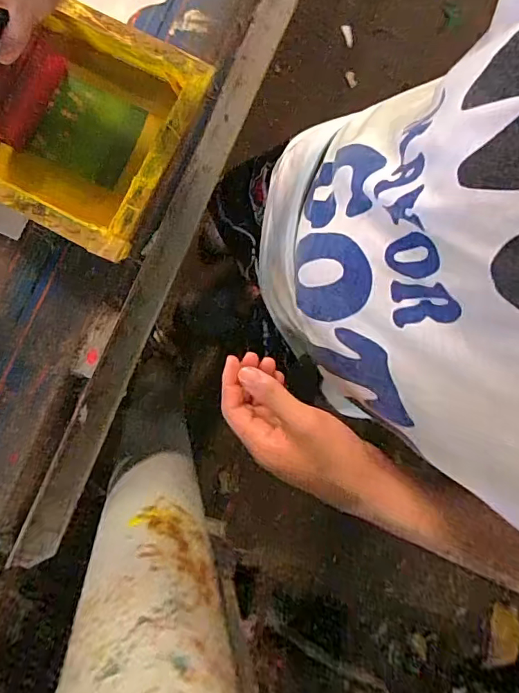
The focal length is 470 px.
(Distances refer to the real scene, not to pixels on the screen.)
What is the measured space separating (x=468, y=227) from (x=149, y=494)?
40.1 centimetres

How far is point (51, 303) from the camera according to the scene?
49.5cm

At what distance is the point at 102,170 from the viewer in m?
0.488

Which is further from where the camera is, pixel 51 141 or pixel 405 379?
pixel 51 141

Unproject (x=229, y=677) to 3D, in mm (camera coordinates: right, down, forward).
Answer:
(-26, 179, 338)

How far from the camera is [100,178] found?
489 mm

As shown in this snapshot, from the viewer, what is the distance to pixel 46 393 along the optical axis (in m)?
0.512

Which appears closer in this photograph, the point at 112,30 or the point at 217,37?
the point at 112,30

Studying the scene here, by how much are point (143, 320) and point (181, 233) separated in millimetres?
109

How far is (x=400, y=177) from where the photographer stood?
295 mm

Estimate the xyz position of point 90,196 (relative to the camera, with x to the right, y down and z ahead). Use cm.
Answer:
(-19.2, -17.0, 48.6)

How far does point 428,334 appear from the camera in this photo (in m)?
0.302

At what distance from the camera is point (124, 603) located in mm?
351

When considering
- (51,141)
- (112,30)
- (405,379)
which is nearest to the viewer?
(405,379)

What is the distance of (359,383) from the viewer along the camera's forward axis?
0.397 meters

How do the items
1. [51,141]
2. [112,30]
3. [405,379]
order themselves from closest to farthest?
[405,379] < [112,30] < [51,141]

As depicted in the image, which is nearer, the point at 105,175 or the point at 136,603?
the point at 136,603

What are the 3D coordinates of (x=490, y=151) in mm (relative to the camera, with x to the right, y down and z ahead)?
(99, -88, 211)

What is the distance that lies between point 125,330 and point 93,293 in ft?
0.181

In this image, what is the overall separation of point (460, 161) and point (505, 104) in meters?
0.031

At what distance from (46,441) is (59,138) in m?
0.338

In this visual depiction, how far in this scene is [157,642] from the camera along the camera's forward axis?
1.045ft

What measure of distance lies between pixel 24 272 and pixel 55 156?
5.44 inches
